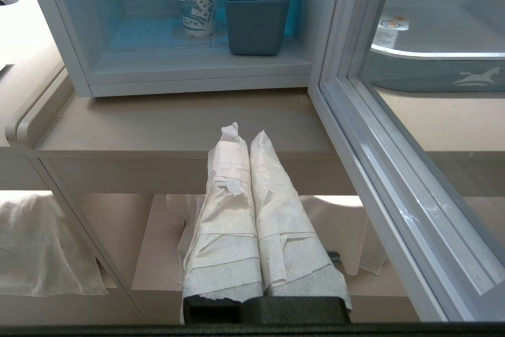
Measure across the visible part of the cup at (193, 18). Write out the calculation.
Physical span ≈ 5.3 cm
Edge pixels: (181, 18), (215, 18)
Apparent span = 215 − 181 = 34 px
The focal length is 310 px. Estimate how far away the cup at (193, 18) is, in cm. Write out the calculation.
Depth = focal length × physical span / apparent span = 310 × 5.3 / 34 = 48.3 cm
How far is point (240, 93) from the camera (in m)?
0.471
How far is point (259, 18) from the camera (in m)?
0.398
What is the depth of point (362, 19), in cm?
31.5
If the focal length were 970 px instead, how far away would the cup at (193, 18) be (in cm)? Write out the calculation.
Depth = focal length × physical span / apparent span = 970 × 5.3 / 34 = 151.2 cm
